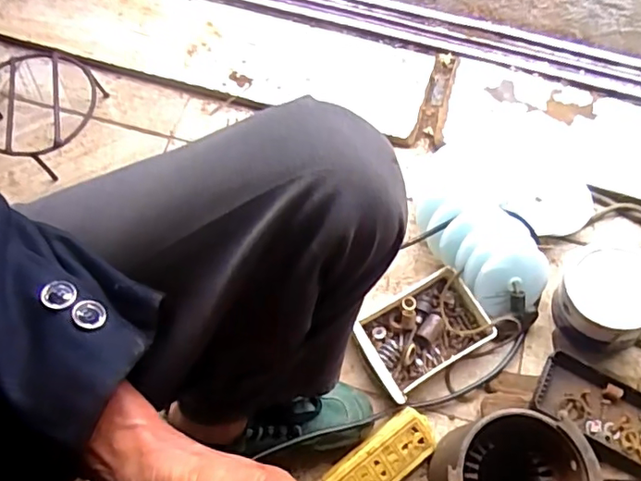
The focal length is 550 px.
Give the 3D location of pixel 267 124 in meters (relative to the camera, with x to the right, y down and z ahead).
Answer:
(-0.031, -0.069, 0.325)

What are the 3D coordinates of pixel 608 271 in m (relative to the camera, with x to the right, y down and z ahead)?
(0.378, 0.041, 0.702)

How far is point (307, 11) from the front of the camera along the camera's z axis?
3.329ft

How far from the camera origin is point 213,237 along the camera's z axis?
319mm

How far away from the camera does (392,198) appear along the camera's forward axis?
0.32 meters

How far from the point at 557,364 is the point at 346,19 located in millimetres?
694

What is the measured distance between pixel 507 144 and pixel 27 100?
2.634ft

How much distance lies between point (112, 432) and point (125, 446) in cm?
1.1

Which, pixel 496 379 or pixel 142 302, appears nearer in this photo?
pixel 142 302

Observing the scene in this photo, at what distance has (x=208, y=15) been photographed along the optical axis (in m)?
1.02

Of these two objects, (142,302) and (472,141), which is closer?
(142,302)

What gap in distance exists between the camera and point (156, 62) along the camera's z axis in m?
0.96

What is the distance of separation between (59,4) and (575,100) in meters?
0.95

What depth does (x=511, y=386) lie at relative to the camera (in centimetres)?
73.6

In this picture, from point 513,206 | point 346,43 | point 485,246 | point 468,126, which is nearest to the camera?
point 485,246

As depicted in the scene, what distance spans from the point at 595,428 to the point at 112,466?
62.8 cm

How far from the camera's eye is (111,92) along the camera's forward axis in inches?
37.30

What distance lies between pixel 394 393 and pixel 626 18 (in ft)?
2.64

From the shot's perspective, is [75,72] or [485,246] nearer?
[485,246]

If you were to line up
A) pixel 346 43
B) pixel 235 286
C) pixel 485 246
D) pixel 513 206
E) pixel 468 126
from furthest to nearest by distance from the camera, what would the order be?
pixel 346 43, pixel 468 126, pixel 513 206, pixel 485 246, pixel 235 286

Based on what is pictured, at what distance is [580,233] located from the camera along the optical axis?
2.723 ft

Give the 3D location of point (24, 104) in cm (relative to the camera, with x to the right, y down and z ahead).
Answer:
(-49.4, -22.7, 94.1)

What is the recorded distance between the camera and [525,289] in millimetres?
758
